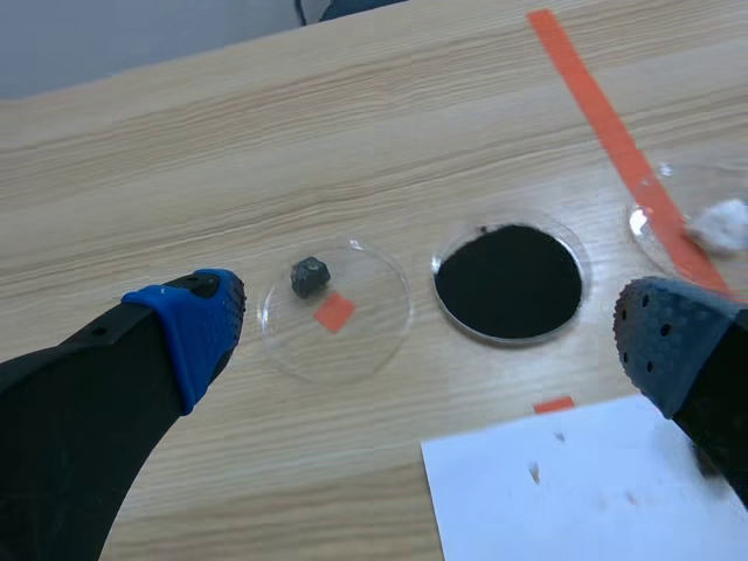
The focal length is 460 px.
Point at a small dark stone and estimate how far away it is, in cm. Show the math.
Location: (310, 277)
Edges: (291, 288), (326, 266)
Size in pixels = √((326 − 291)² + (288 − 266)²) = 41 px
Real size ≈ 2.6 cm
Depth = focal length × real size / size in pixels = 460 × 2.6 / 41 = 29.2 cm
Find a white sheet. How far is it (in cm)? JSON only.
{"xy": [584, 479], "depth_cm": 21.7}
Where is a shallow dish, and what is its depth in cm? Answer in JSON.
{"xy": [380, 329], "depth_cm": 27.2}
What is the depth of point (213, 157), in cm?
36.7
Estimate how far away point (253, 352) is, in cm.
27.7
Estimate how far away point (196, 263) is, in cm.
31.7
